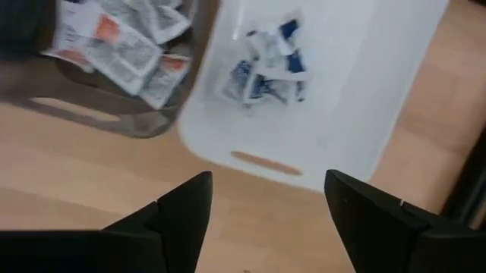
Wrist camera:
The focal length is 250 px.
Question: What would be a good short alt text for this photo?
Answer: An overhead view of a gripper above a wooden surface with two bins holding small packets.

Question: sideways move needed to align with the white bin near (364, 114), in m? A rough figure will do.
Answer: right by 0.11

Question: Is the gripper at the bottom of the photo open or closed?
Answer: Open

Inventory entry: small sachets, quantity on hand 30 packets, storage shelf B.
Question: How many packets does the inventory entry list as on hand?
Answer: The entry lists 30 packets on hand.

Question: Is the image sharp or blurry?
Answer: Somewhat blurry

